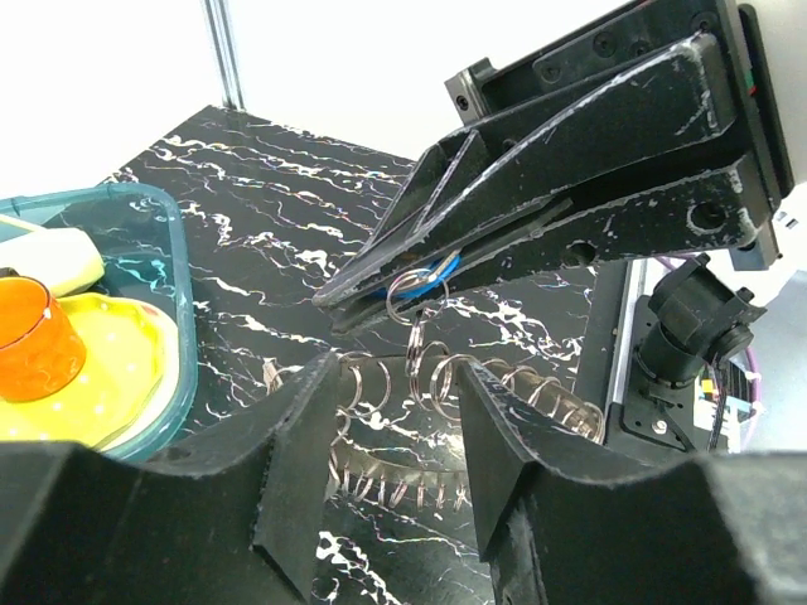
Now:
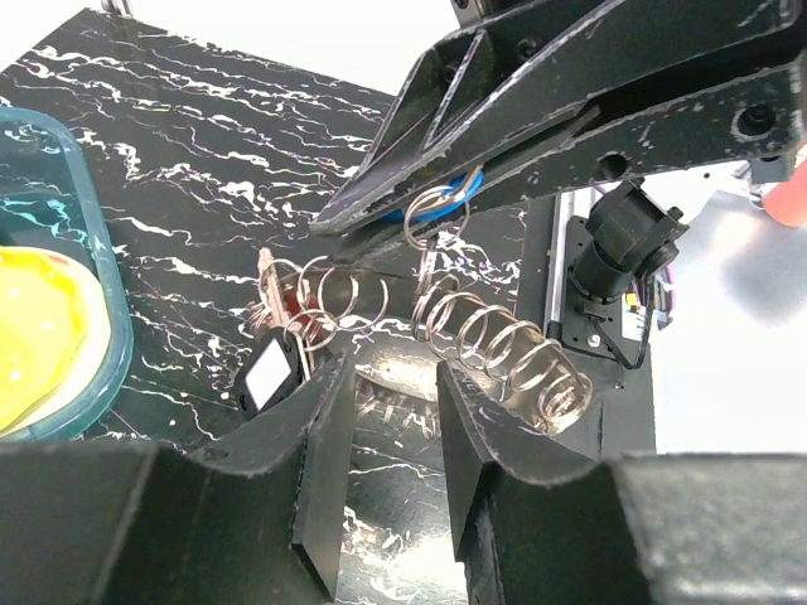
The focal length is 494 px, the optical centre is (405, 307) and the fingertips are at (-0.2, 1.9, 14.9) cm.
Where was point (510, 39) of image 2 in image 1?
[498, 138]
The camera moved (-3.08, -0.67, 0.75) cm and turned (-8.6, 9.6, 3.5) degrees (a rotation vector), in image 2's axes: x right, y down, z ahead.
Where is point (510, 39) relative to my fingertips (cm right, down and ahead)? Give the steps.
Match in image 1: (498, 138)
Lens distortion: small
Without the rotation = (498, 138) rotated by (8.6, -9.6, -3.5) degrees = (404, 50)
Disparity in x = 404 - 510 = -106 px
Pixels from centre = 404 - 405 = -1 px
Depth = (focal length * move right - pixels from centre * move ahead) / disparity = (494 * (-3.08) - (-1) * 0.75) / (-106) = (-1521.52 - (-0.75)) / (-106) = -1520.77 / (-106) = 14.3 cm
Right of the camera = (x - centre x) * depth / focal length = (510 - 405) * 14.3 / 494 = 3.0 cm
Down from the camera = (y - centre y) * depth / focal length = (39 - 307) * 14.3 / 494 = -7.8 cm
From the fingertips = (right, down, depth) - fingertips = (3.0, -7.8, 14.3) - (-0.2, 1.9, 14.9) = (3.2, -9.7, -0.6) cm
Between the fingers? no
